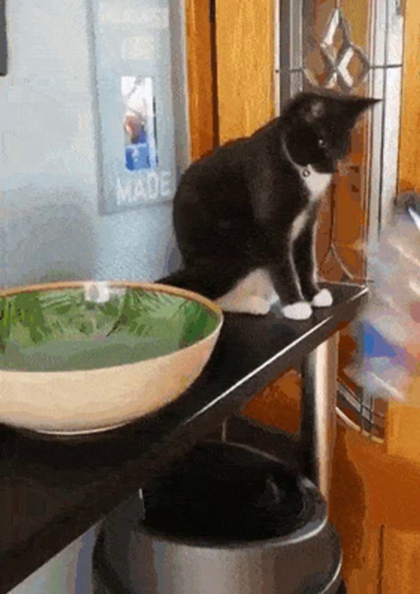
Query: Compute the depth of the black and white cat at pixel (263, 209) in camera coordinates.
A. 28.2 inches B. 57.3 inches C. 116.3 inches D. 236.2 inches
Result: B.
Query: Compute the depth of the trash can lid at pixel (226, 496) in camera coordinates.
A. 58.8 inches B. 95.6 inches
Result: A.
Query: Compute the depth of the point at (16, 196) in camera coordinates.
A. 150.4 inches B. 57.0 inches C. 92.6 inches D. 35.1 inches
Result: B.
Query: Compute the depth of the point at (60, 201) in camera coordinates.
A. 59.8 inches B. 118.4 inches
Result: A.
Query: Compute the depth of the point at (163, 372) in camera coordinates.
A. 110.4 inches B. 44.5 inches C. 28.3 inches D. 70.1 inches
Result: B.
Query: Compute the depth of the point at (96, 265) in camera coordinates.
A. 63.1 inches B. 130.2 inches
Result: A.
